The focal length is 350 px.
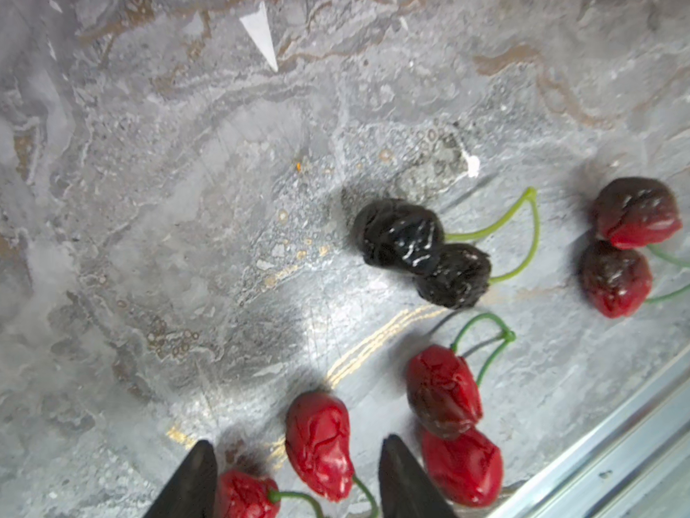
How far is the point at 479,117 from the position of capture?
0.150 meters

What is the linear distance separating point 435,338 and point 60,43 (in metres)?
0.166

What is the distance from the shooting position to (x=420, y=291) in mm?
136

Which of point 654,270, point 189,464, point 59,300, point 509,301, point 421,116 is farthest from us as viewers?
point 654,270

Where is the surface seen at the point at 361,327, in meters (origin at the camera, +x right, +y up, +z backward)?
(0.006, -0.026, -0.144)

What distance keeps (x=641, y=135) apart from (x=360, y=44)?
140mm

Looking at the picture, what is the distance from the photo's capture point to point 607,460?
0.209 m

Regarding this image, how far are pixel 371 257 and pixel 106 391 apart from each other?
0.333 feet

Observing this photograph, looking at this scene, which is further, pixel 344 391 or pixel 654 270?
pixel 654 270

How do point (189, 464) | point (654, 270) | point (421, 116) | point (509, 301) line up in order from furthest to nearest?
1. point (654, 270)
2. point (509, 301)
3. point (421, 116)
4. point (189, 464)

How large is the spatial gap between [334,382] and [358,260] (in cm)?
4.7

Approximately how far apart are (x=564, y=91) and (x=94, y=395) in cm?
21.6

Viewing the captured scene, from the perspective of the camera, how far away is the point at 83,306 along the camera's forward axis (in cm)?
10.7

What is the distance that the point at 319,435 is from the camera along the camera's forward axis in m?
0.123

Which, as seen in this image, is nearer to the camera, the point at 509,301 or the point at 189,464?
the point at 189,464

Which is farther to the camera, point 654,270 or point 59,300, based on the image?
point 654,270

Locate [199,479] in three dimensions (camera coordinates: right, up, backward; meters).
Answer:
(-0.033, -0.046, -0.075)

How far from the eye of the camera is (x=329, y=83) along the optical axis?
12.6 cm

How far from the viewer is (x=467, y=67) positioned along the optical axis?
14.5 centimetres

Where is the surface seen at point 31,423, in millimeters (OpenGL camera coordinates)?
(-106, -52, -106)

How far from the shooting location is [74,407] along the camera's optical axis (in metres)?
0.110

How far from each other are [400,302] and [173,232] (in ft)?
0.300

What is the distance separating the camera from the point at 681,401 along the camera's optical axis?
0.222 m
